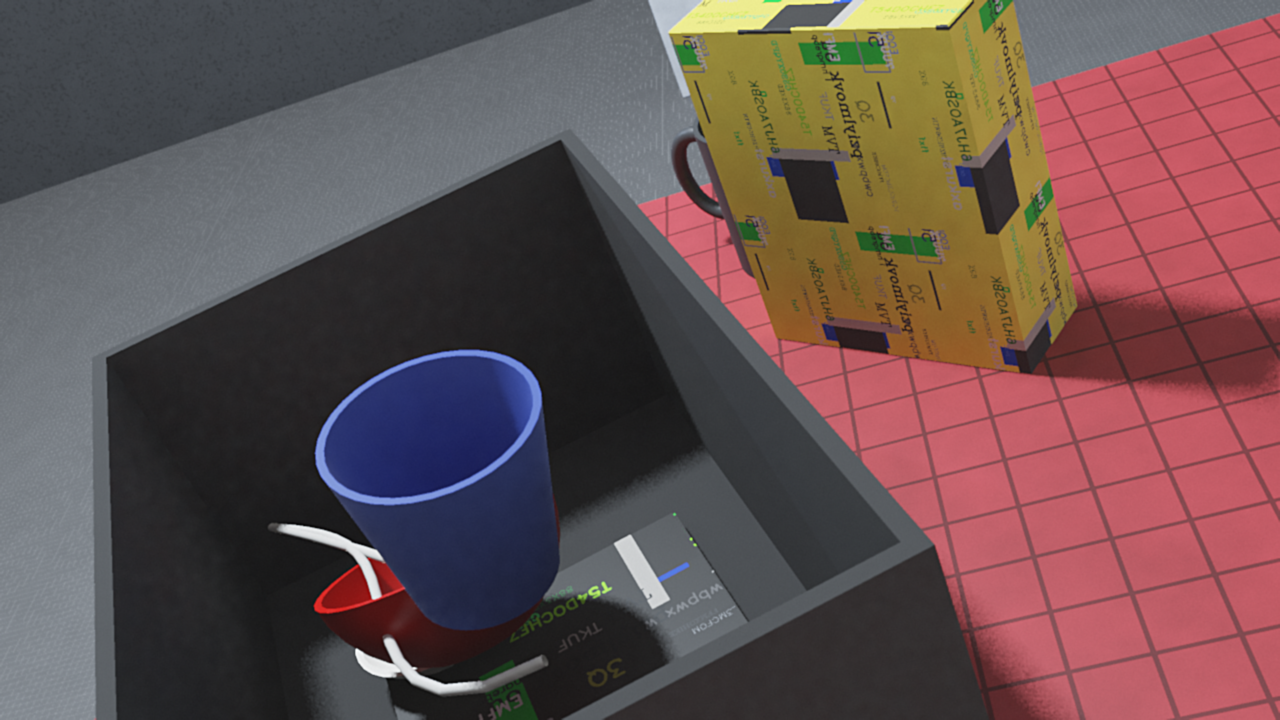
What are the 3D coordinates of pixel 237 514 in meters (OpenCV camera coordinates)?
(-0.211, 0.081, 0.772)

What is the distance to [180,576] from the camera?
64.9 centimetres

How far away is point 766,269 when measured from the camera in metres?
0.80

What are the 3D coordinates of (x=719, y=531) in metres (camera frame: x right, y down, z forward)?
(0.039, 0.084, 0.717)

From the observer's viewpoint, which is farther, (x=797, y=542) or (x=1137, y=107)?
(x=1137, y=107)

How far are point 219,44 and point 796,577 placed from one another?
9.982 feet

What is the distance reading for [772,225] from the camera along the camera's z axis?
30.61 inches

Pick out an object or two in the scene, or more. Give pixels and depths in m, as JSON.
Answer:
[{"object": "box", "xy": [885, 173], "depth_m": 0.707}]

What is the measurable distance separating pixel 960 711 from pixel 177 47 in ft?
10.77

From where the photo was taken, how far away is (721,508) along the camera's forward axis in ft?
2.40

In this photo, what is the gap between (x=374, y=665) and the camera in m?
0.69

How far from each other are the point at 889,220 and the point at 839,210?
0.03 m

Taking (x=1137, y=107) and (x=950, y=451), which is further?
(x=1137, y=107)

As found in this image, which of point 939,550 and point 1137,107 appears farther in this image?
point 1137,107

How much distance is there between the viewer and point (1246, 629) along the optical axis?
0.57 metres

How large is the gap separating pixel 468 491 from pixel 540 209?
275 millimetres

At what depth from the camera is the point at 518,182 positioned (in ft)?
2.42

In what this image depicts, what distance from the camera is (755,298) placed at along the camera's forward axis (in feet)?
2.88
